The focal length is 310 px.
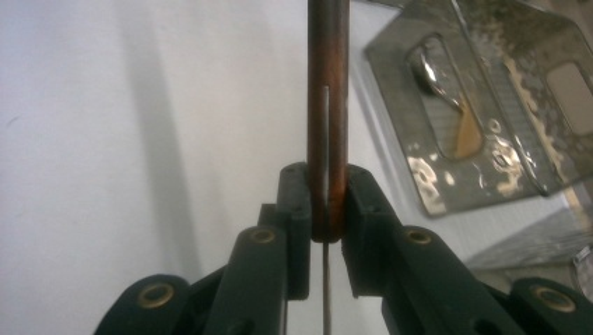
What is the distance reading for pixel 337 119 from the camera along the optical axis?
84mm

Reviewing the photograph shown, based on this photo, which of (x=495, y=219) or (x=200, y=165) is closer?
(x=200, y=165)

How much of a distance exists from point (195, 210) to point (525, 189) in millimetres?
175

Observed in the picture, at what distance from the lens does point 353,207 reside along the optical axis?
82 millimetres

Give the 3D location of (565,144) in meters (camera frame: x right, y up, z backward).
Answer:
(0.310, 0.027, -0.347)

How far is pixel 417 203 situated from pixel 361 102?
8.6 centimetres

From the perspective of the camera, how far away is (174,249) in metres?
0.135

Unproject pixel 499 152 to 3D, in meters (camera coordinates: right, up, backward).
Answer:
(0.116, 0.009, -0.172)

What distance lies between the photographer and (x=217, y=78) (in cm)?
17.5

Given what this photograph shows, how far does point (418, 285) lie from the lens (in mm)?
56

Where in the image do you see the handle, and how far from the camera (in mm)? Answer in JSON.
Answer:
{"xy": [326, 90], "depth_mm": 83}

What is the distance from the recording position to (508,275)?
178 mm

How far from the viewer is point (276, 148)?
0.179 meters

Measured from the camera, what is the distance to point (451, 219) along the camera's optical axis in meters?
0.237

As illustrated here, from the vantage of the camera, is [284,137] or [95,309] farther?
[284,137]

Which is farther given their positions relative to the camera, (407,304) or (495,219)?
(495,219)

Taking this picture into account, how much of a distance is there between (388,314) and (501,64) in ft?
1.376

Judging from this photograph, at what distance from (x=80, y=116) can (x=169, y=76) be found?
47 mm
